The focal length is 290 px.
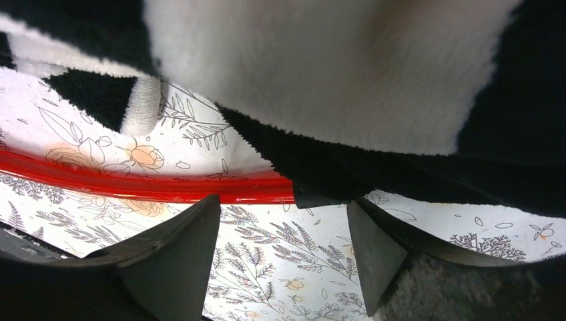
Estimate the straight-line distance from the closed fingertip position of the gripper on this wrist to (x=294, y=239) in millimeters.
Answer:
41

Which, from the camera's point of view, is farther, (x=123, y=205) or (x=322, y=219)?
(x=123, y=205)

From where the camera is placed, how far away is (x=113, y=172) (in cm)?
17.1

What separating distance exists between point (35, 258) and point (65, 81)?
22.9 centimetres

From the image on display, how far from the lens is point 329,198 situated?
0.13 m

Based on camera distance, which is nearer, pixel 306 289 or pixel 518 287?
pixel 518 287

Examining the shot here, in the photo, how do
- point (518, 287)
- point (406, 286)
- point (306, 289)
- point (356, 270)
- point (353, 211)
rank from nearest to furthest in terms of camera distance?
point (518, 287) → point (406, 286) → point (353, 211) → point (356, 270) → point (306, 289)

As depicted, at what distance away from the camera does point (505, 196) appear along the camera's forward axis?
71 mm

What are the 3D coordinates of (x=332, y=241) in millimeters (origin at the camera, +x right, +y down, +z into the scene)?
(28, 46, 173)

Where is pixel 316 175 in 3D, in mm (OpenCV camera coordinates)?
(12, 5, 116)

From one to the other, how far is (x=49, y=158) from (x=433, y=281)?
8.28 inches

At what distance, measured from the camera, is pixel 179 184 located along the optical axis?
0.541 ft

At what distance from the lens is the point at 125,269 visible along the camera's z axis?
0.199ft

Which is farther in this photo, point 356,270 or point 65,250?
point 65,250

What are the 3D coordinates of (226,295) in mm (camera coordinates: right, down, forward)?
(-49, 109, 237)

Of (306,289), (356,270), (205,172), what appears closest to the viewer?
(205,172)

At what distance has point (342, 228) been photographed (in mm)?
165

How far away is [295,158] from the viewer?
0.11 meters

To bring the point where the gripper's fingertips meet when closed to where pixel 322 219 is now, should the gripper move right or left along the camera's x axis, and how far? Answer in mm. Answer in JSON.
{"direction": "right", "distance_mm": 21}

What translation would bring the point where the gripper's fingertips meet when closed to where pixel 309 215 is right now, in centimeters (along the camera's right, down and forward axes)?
(1.4, 1.1, 1.5)

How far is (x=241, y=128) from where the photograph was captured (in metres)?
0.12

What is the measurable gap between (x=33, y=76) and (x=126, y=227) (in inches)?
4.29

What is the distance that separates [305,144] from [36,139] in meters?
0.16

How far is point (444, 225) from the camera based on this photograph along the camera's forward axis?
0.15m

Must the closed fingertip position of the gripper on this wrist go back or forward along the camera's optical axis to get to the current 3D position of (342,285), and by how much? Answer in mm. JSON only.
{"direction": "forward", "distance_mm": 50}

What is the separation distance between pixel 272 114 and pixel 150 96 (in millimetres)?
90

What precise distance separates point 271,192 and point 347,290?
0.10m
